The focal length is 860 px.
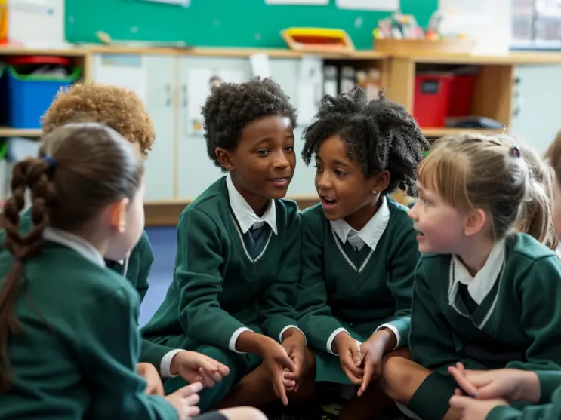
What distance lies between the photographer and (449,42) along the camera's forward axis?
166 inches

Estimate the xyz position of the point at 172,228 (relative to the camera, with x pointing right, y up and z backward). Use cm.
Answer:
(-52, -9, -419)

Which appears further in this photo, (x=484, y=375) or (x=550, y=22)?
(x=550, y=22)

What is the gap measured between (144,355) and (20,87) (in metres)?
2.29

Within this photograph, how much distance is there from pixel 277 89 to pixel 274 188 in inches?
9.8

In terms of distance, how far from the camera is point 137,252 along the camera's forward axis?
1743 mm

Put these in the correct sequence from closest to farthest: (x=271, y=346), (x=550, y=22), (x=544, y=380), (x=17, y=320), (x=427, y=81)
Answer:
1. (x=17, y=320)
2. (x=544, y=380)
3. (x=271, y=346)
4. (x=427, y=81)
5. (x=550, y=22)

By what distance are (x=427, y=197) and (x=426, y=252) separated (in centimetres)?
10

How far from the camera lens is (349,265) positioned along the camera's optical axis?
188 centimetres

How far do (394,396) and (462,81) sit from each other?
2.98 meters

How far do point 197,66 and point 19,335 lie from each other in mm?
2975

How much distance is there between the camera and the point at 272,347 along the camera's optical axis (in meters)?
1.68

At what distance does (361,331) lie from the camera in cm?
190

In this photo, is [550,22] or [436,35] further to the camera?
[550,22]

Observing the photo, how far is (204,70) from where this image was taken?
3.98 metres

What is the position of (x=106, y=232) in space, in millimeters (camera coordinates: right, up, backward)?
(-245, -32, -1221)

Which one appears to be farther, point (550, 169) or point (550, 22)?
point (550, 22)

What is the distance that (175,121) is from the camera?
13.1 ft

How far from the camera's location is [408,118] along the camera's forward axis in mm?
1905

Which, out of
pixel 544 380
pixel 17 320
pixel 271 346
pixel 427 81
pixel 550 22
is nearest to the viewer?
pixel 17 320

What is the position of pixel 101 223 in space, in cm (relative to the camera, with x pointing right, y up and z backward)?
(-25, -2, -121)

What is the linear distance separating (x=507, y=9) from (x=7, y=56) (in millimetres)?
2659

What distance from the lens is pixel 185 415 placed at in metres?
1.36
